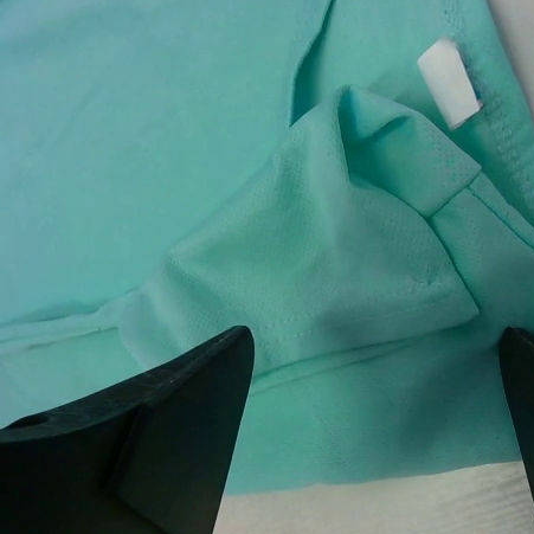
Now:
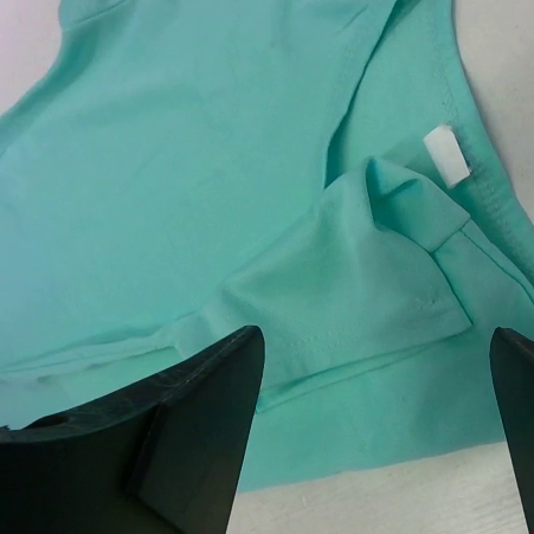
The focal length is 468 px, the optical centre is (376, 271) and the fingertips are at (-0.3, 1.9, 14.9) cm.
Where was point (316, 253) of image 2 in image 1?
[278, 217]
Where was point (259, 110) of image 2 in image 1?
[214, 34]
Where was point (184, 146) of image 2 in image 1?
[126, 82]
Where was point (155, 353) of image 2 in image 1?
[100, 334]
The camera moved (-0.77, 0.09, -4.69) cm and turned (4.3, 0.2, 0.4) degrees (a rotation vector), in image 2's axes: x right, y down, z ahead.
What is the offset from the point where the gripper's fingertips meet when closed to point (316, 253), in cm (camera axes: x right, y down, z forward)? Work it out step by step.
Same point in image 1: (278, 217)
Lens distortion: small
Corrected for the turn = (278, 217) rotated by (-4.3, -0.2, -0.4) degrees = (277, 253)
Shift in x = 277 - 316 = -39 px
Pixels from centre = 277 - 376 = -99 px
Depth = (focal length · move right - pixels from centre · move ahead) / shift = (468 · (-0.77) - (-99) · (-4.69)) / (-39) = (-360.36 - 464.31) / (-39) = -824.67 / (-39) = 21.1 cm
Right of the camera = (x - centre x) · depth / focal length = (316 - 376) · 21.1 / 468 = -2.7 cm
Down from the camera = (y - centre y) · depth / focal length = (253 - 271) · 21.1 / 468 = -0.8 cm
From the fingertips = (right, down, depth) - fingertips = (-2.7, -0.8, 21.1) - (-0.3, 1.9, 14.9) = (-2.4, -2.7, 6.2) cm
If I closed now, would that point be between the fingertips? no
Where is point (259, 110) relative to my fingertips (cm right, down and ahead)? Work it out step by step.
Same point in image 1: (214, 34)
Lens distortion: small
Corrected for the turn = (214, 34) rotated by (-4.3, -0.2, -0.4) degrees = (216, 77)
Shift in x = 216 - 259 = -43 px
Pixels from centre = 216 - 376 = -160 px
Depth = (focal length · move right - pixels from centre · move ahead) / shift = (468 · (-0.77) - (-160) · (-4.69)) / (-43) = (-360.36 - 750.4) / (-43) = -1110.76 / (-43) = 25.8 cm
Right of the camera = (x - centre x) · depth / focal length = (259 - 376) · 25.8 / 468 = -6.5 cm
Down from the camera = (y - centre y) · depth / focal length = (110 - 271) · 25.8 / 468 = -8.9 cm
From the fingertips = (right, down, depth) - fingertips = (-6.5, -8.9, 25.8) - (-0.3, 1.9, 14.9) = (-6.2, -10.8, 10.9) cm
If I closed now, would that point be between the fingertips? no
